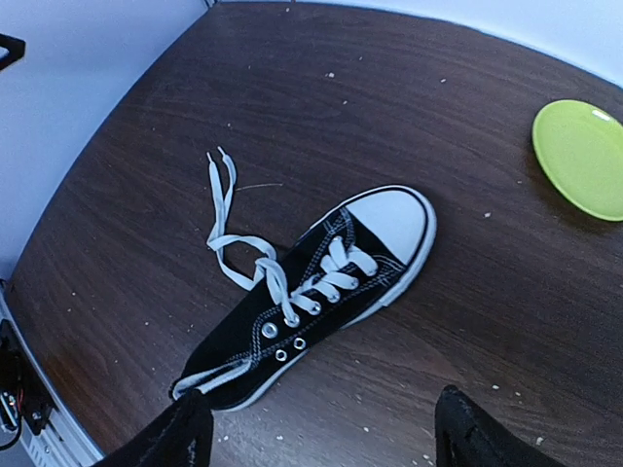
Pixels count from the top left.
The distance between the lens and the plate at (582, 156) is 27 centimetres.
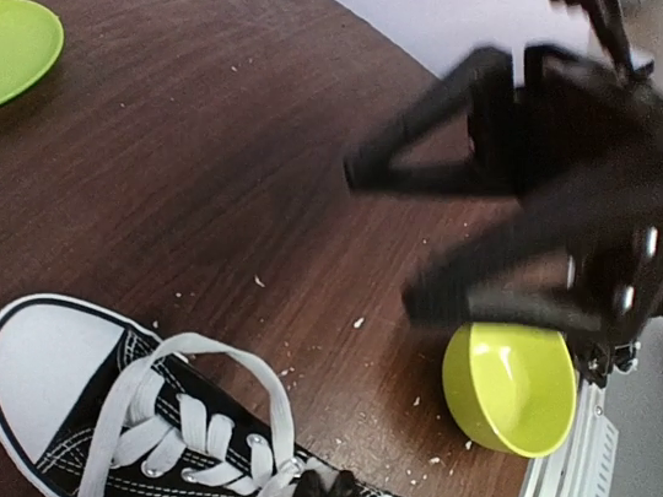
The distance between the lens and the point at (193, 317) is 21 centimetres.
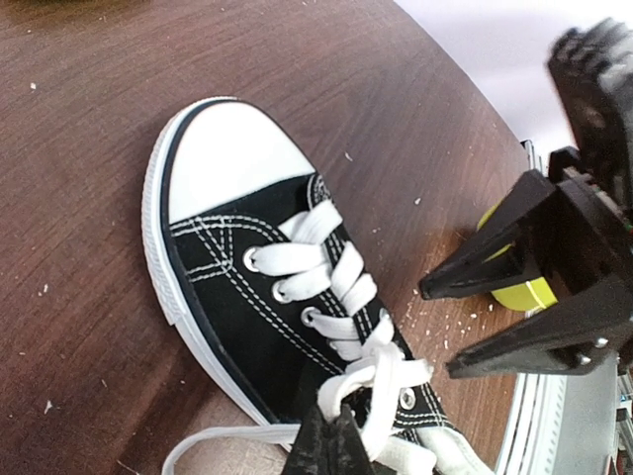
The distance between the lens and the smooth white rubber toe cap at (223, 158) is 12 centimetres.
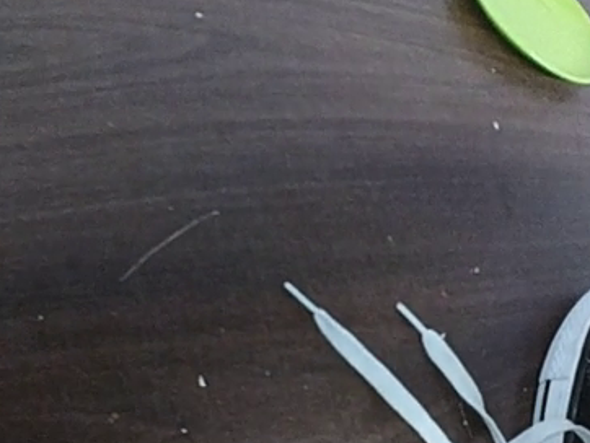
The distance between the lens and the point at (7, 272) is 21 centimetres.
